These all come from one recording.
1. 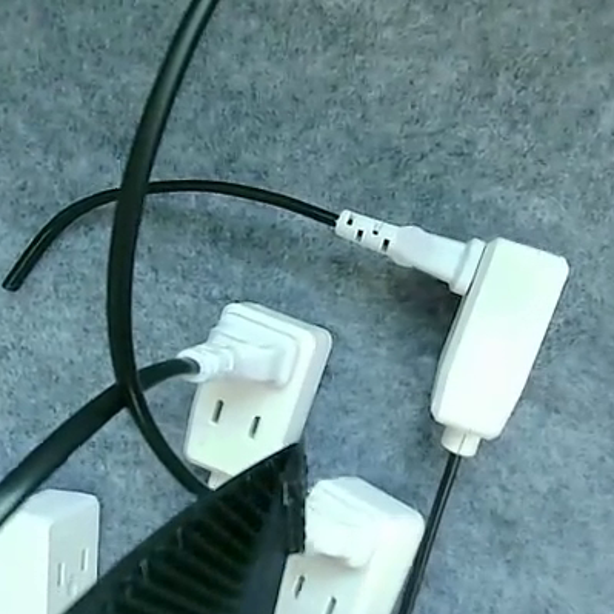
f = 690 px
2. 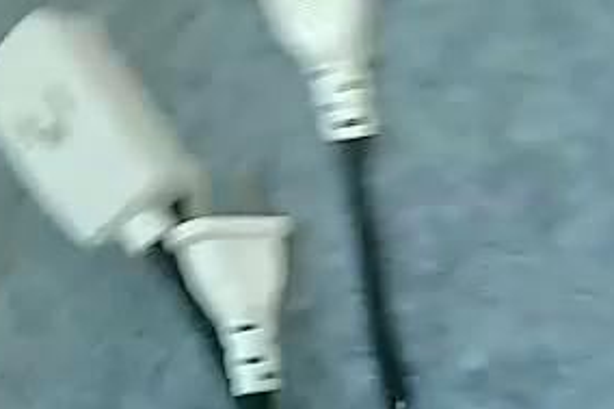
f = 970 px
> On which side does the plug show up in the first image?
right
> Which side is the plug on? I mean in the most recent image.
left
